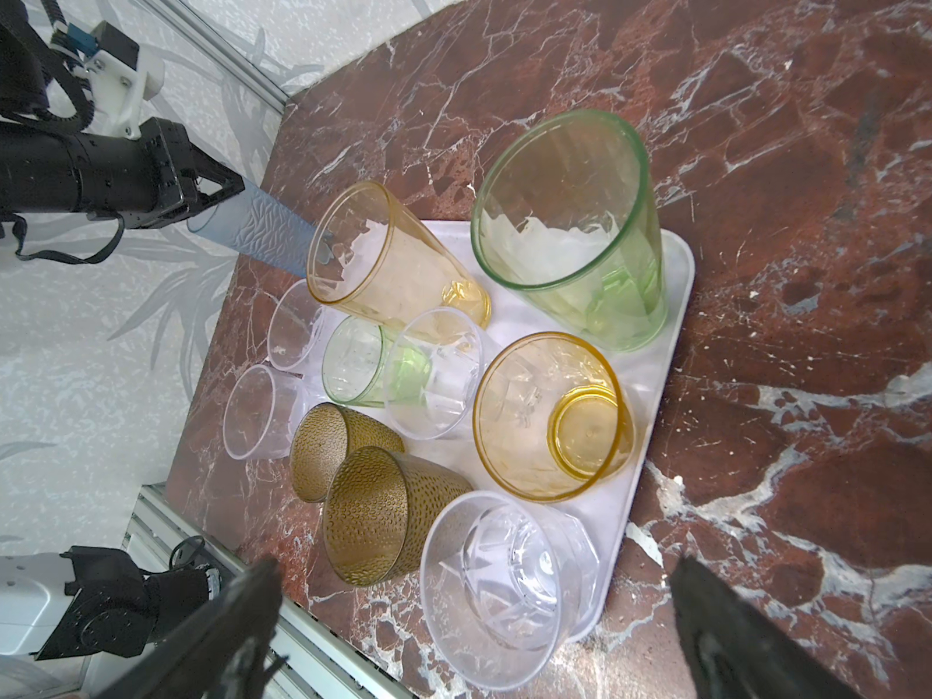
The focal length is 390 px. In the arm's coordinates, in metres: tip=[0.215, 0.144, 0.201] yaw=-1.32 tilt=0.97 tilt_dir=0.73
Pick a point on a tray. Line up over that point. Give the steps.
Tray: pixel (600, 505)
Spot straight below the gripper: (648, 536)
Error right in the image ~ -0.026 m
Error up in the image ~ 0.016 m
Image right, in the arm's axes = (cos(yaw), sin(yaw)) = (cos(-1.32), sin(-1.32)) = (0.248, -0.969)
Image up, in the arm's axes = (-sin(yaw), cos(yaw)) = (0.969, 0.248)
Move = error right * image right + error up * image up = -0.026 * (0.248, -0.969) + 0.016 * (0.969, 0.248) = (0.009, 0.029) m
Target = tip + move = (0.215, 0.144) + (0.009, 0.029) = (0.224, 0.173) m
Length of the move = sqrt(0.009**2 + 0.029**2) = 0.030 m
Lined up to begin with (within 0.02 m)? 0.030 >= 0.02, so no
